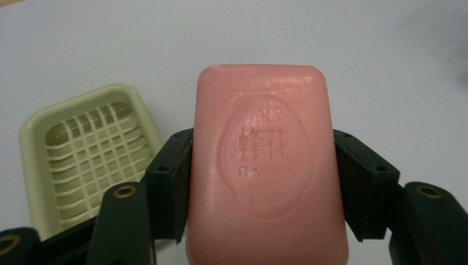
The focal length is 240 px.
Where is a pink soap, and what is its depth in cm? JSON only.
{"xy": [267, 219], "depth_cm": 7.4}
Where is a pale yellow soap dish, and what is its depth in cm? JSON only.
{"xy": [89, 137], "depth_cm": 18.5}
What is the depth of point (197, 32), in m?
0.27
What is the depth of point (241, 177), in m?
0.08
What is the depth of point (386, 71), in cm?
24.9
